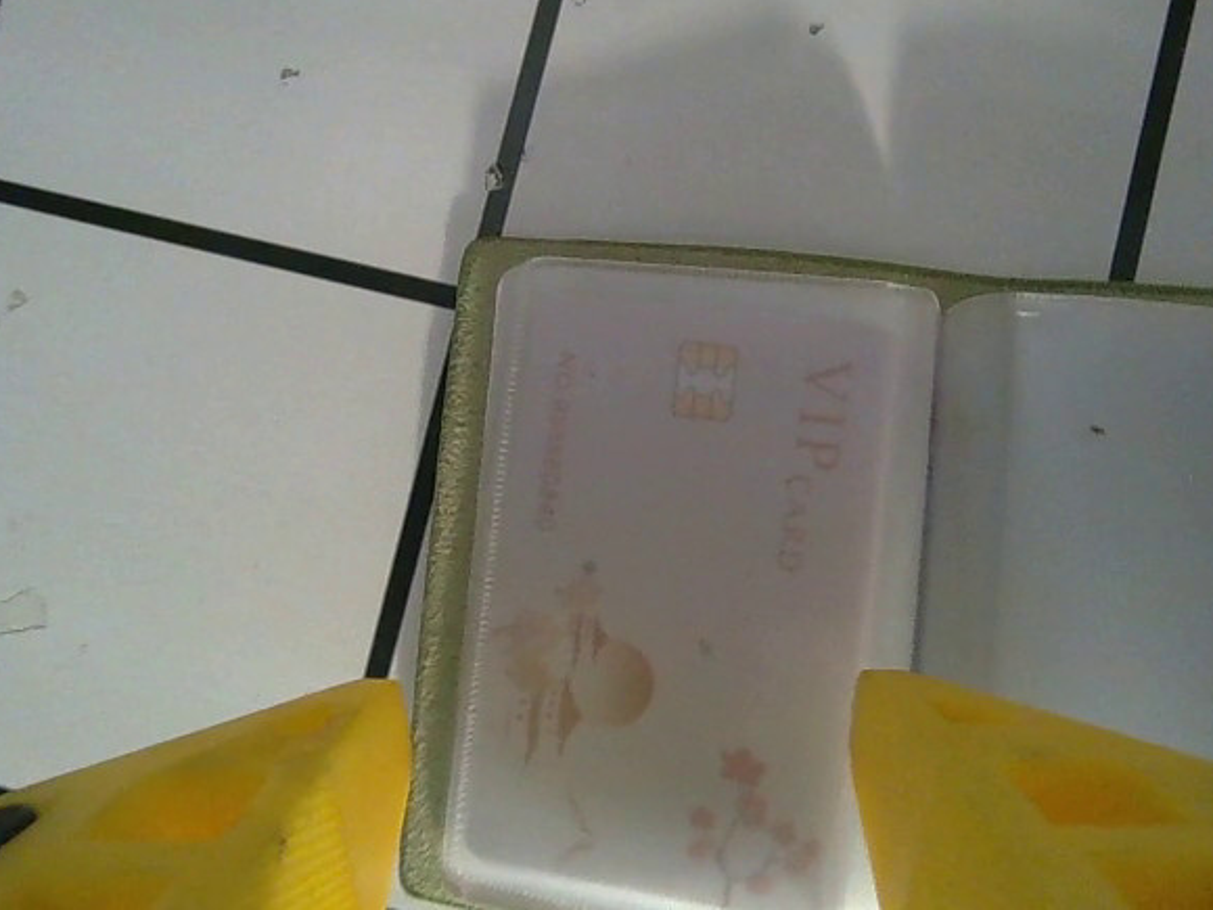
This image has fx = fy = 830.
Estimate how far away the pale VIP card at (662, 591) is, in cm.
12.2
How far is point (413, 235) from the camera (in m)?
0.138
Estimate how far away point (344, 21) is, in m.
0.141
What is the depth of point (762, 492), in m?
0.121
